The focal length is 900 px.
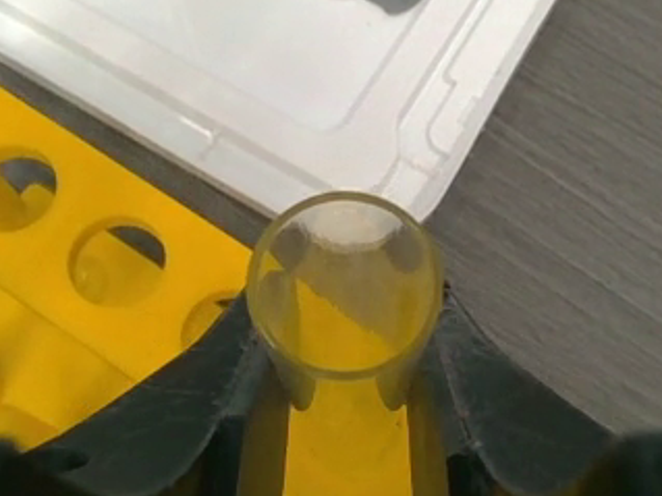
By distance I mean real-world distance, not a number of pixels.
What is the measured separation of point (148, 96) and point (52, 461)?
0.255 metres

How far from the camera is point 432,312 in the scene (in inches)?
4.53

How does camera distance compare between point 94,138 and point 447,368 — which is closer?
point 447,368

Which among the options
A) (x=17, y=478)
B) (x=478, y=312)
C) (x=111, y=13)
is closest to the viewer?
(x=17, y=478)

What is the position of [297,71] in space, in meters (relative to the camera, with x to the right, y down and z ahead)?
(-0.012, -0.064, 0.322)

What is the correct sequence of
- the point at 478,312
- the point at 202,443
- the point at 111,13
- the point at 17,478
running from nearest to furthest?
the point at 17,478 < the point at 202,443 < the point at 478,312 < the point at 111,13

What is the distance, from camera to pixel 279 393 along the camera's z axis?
0.406 feet

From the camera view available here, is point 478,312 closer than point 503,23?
Yes

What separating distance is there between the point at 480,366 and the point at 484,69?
236 mm

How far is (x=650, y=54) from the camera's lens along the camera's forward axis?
334 millimetres

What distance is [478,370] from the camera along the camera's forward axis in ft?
0.328

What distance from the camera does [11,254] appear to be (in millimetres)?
206

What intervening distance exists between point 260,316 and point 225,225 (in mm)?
194

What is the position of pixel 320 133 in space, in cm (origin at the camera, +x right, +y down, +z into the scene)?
(-0.3, -4.0, 31.4)

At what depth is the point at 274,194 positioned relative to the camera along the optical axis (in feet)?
0.997

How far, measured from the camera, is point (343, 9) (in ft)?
1.087

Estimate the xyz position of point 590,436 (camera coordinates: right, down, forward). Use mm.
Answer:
(24, 17, 83)

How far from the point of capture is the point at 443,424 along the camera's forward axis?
0.300ft

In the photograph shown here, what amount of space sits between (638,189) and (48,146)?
203 mm

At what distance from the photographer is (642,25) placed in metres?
0.338

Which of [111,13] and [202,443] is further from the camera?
[111,13]

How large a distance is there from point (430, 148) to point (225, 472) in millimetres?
237

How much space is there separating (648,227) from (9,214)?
0.691 ft
